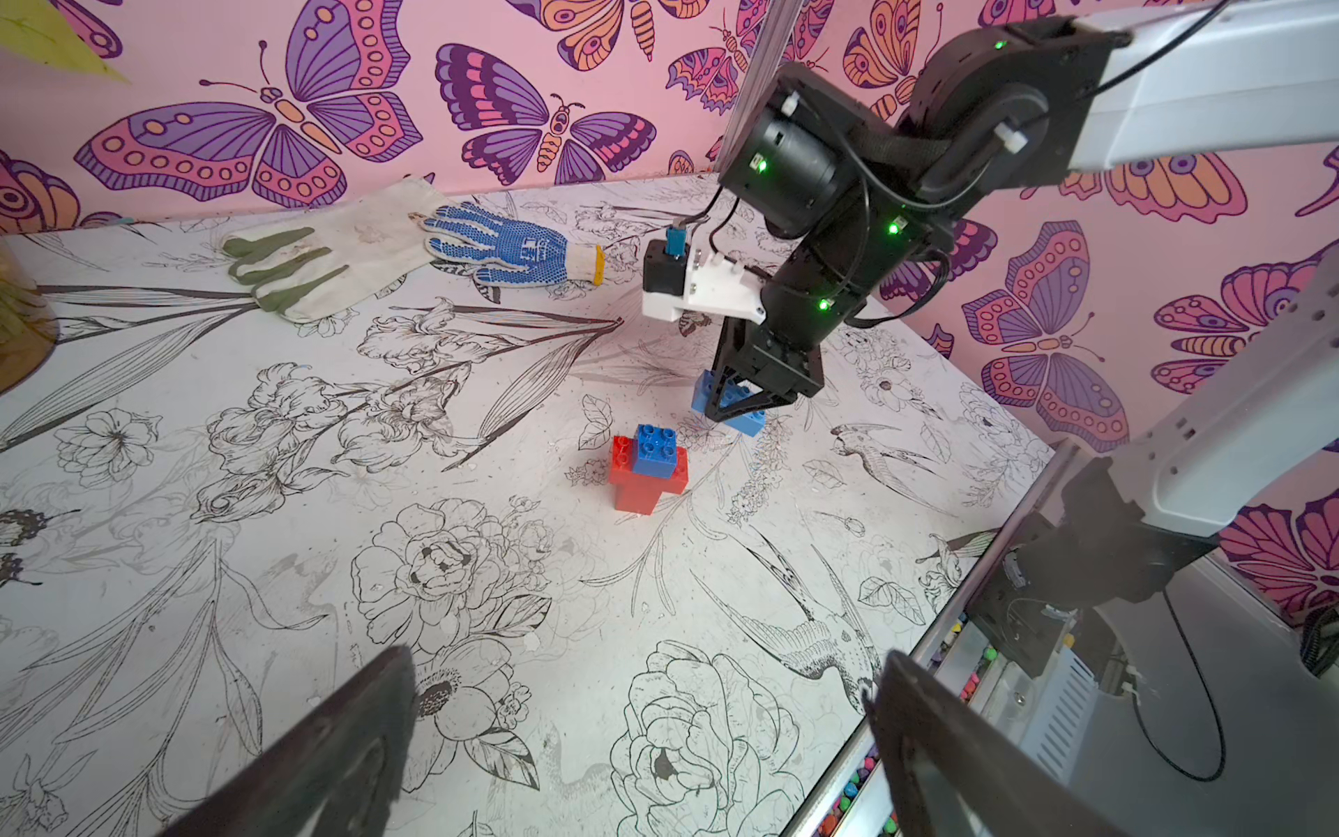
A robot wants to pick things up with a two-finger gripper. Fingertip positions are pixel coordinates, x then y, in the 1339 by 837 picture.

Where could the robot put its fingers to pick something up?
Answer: [[596, 458], [695, 467]]

